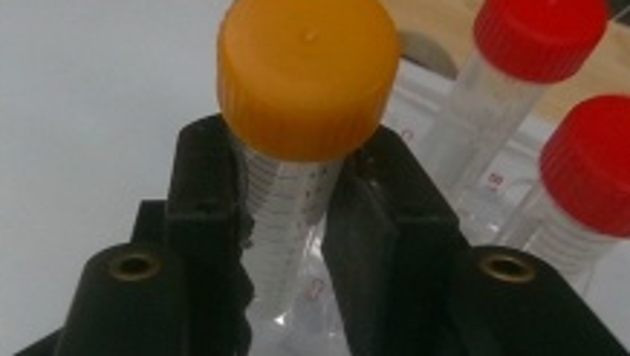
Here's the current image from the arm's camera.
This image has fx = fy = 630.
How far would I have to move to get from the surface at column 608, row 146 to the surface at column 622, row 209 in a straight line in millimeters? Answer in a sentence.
A string stretched from the surface at column 608, row 146 to the surface at column 622, row 209 would measure 10 mm.

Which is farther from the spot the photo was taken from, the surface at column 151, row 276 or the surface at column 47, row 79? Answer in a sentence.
Comparing how far the surface at column 151, row 276 and the surface at column 47, row 79 are from the camera, the farther is the surface at column 47, row 79.

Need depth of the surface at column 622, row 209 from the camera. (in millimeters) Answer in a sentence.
The surface at column 622, row 209 appears at a camera distance of 100 mm.

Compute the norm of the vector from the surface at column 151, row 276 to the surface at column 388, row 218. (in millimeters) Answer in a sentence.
Taking depth into account, the surface at column 151, row 276 and the surface at column 388, row 218 are 28 mm apart.

